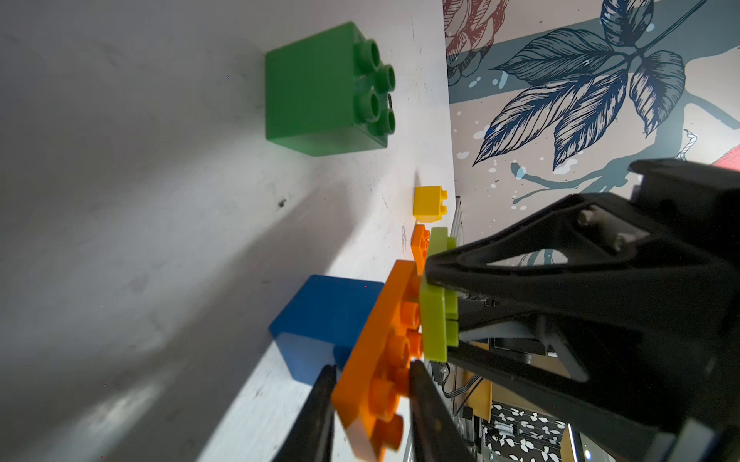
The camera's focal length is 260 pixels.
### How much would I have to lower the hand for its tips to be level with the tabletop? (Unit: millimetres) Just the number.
39

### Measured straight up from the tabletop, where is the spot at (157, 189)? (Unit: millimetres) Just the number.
0

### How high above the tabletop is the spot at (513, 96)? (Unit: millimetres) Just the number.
114

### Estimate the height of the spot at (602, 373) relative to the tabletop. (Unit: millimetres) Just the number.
115

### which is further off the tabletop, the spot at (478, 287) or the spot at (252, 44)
spot at (478, 287)

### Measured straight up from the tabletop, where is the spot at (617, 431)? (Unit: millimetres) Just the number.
113

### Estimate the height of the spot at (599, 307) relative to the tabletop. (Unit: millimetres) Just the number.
107

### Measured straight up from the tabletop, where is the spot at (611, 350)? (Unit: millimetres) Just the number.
120

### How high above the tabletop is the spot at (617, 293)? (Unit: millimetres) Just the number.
111

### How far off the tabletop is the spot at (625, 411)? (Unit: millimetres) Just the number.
115

